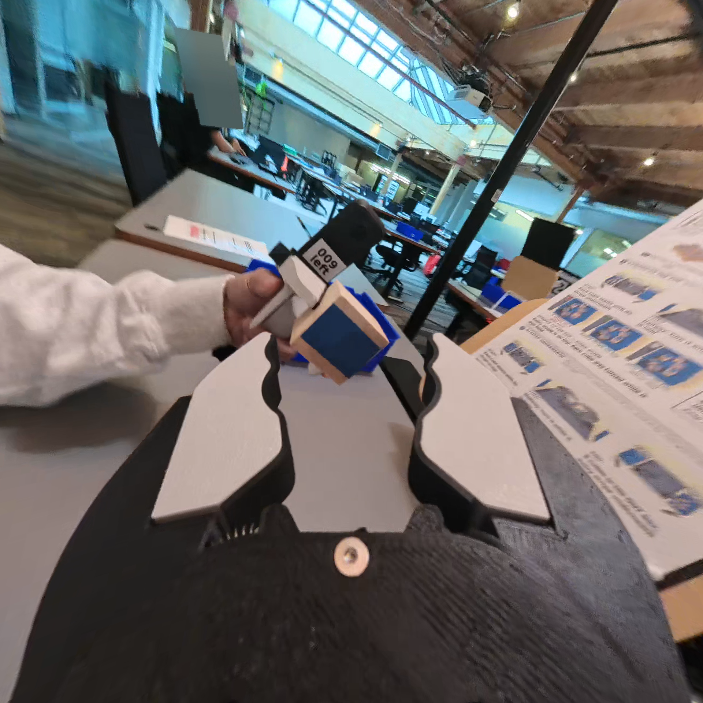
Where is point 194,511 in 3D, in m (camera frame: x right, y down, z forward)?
(-0.032, 0.033, 0.060)

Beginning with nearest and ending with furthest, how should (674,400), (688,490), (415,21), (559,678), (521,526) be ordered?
(559,678) < (521,526) < (688,490) < (674,400) < (415,21)

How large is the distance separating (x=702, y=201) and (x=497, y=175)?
52.6cm

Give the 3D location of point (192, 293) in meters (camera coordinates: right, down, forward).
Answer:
(-0.151, -0.055, 0.281)

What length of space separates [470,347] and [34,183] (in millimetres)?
3695

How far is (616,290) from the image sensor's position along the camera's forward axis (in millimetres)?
366

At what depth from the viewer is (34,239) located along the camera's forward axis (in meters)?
1.817

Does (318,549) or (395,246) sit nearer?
(318,549)

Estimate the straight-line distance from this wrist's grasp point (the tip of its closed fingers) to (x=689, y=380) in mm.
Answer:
345

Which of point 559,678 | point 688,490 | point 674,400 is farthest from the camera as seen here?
point 674,400

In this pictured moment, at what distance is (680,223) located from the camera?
36.9 centimetres

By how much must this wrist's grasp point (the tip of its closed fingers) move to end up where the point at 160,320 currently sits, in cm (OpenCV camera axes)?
(-18.3, -2.2, 13.8)

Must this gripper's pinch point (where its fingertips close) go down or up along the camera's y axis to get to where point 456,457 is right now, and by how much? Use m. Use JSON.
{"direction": "down", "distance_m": 0.033}

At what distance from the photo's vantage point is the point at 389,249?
3857mm

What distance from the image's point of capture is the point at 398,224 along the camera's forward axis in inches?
141.19

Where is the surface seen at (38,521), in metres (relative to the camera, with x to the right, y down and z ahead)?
(-0.250, 0.136, 0.235)

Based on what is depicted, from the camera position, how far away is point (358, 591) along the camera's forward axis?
0.151 ft

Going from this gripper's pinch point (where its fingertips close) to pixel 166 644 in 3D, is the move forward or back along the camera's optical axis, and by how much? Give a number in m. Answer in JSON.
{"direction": "back", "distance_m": 0.104}

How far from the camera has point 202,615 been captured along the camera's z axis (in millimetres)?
43

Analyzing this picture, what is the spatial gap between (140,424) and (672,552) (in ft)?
1.650

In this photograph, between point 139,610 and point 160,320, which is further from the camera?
point 160,320

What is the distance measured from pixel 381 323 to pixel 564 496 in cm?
60.0

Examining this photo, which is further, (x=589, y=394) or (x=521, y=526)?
(x=589, y=394)

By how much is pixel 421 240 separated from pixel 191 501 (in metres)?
4.202

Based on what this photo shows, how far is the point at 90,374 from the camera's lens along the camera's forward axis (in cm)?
27.8

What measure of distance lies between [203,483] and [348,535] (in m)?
0.035

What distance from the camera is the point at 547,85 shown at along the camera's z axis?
71.1cm
